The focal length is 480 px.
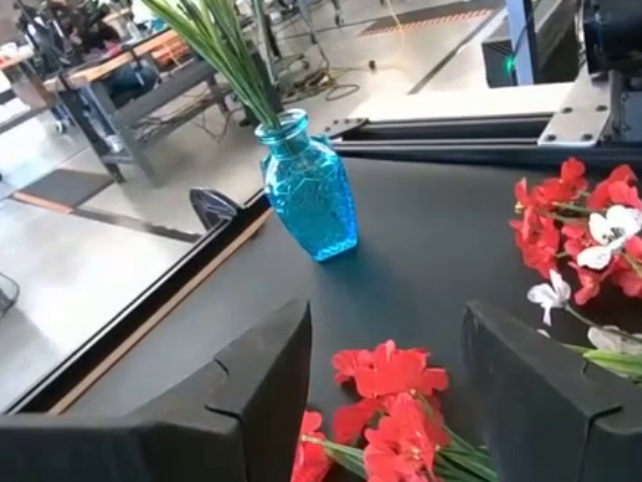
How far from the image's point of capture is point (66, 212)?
366.3 centimetres

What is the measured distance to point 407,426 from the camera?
22.3cm

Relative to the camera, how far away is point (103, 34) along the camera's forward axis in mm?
3346

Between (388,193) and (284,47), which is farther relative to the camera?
(284,47)

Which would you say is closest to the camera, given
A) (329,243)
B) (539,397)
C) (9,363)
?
(539,397)

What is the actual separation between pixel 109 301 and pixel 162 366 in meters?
2.19

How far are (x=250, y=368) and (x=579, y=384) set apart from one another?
0.156 ft

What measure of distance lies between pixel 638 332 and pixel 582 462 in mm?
248

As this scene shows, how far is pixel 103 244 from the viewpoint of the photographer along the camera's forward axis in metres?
2.96

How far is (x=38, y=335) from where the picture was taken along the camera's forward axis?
7.786 feet

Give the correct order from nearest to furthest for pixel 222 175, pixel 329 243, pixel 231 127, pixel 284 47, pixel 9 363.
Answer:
pixel 329 243 < pixel 9 363 < pixel 222 175 < pixel 231 127 < pixel 284 47

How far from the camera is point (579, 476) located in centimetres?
5.9

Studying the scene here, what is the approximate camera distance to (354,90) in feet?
11.17

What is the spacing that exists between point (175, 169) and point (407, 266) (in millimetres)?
3408

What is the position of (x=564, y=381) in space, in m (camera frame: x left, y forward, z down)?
(-0.035, 0.066, 0.020)

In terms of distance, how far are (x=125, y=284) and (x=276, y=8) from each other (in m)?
3.23

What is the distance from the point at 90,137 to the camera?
11.896 ft

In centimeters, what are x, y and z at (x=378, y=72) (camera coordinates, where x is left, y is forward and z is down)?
(-43.0, 353.6, -125.6)

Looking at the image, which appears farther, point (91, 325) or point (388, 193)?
point (91, 325)

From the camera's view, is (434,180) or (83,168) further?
(83,168)

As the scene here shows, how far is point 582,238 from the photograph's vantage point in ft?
0.95

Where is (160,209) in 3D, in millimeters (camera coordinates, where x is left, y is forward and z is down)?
(1009, 3073, -201)

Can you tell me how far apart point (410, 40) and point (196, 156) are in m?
1.97
